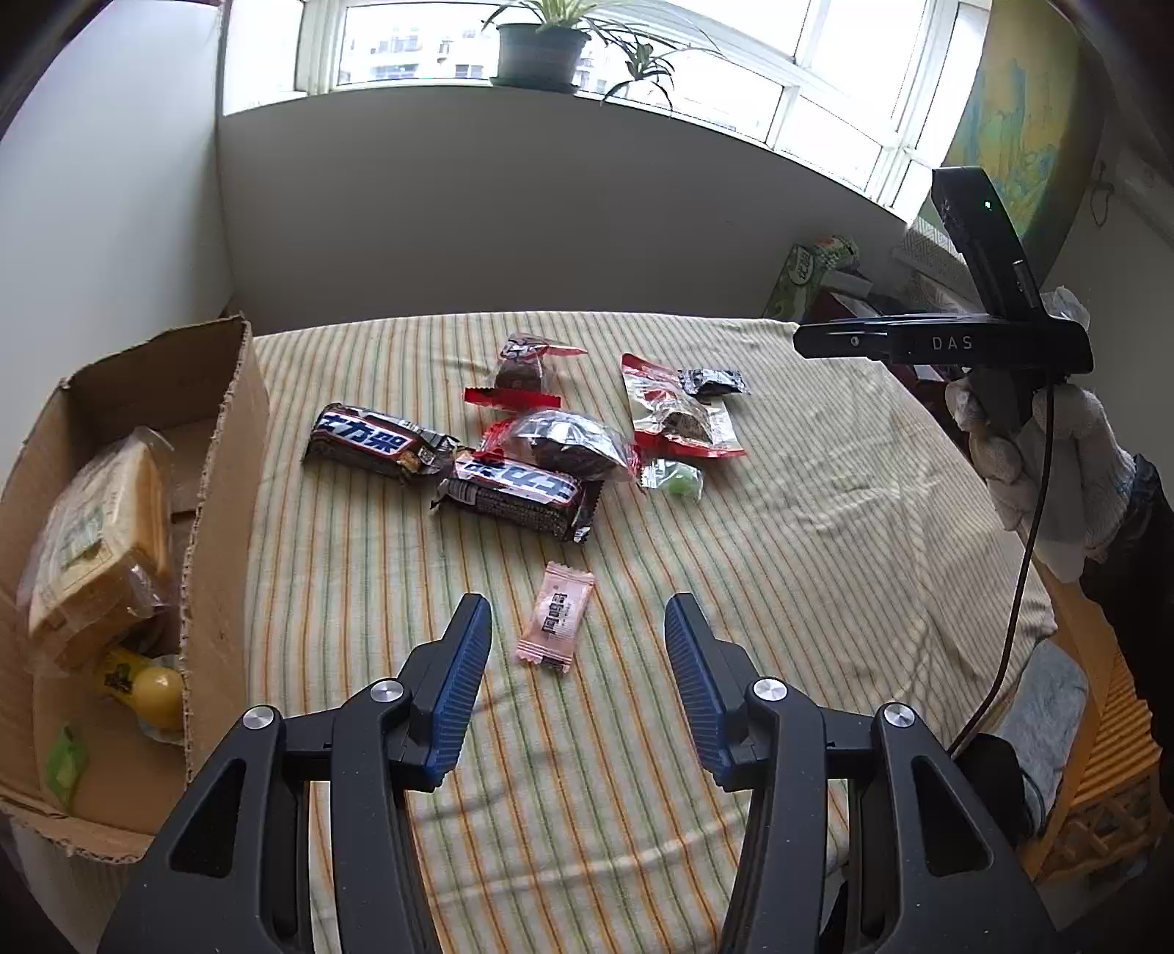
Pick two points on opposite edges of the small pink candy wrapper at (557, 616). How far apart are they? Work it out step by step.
True size ~ 2.1 cm
Edges: (533, 609), (579, 623)
Size in the image = sqrt((579 - 533)**2 + (623 - 609)**2) = 48 px
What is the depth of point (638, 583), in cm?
20.7
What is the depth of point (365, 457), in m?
0.21
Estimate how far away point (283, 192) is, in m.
0.47
